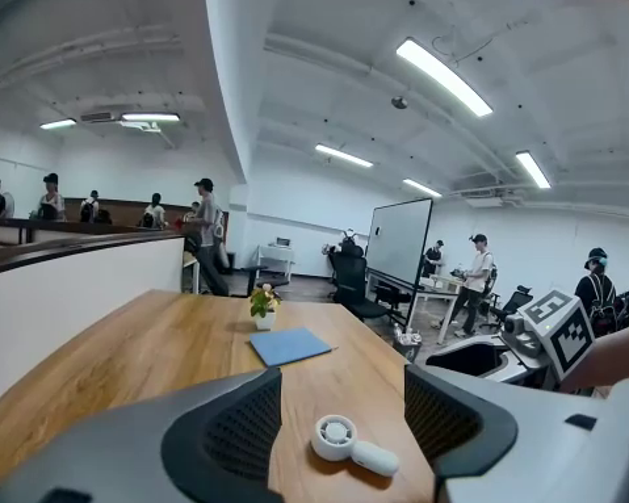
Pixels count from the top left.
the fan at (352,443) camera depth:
0.22 m
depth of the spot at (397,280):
2.09 m
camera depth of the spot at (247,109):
2.55 m
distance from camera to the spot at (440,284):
2.29 m
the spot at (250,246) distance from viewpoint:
4.93 m
